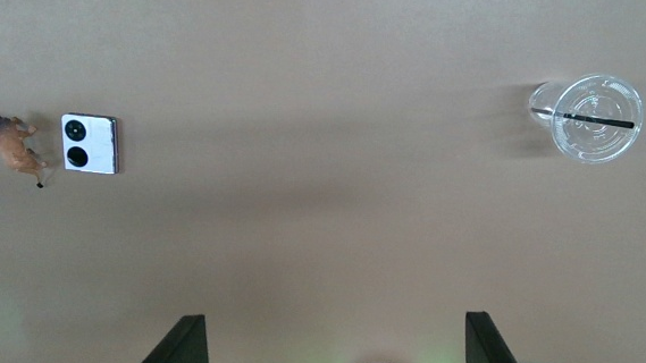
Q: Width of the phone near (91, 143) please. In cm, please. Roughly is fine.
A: 8 cm wide.
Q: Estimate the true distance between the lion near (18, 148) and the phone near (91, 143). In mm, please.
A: Looks like 106 mm.
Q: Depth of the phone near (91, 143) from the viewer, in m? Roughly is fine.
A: I'd say 0.64 m.
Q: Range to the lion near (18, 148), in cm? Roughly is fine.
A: 64 cm, roughly.
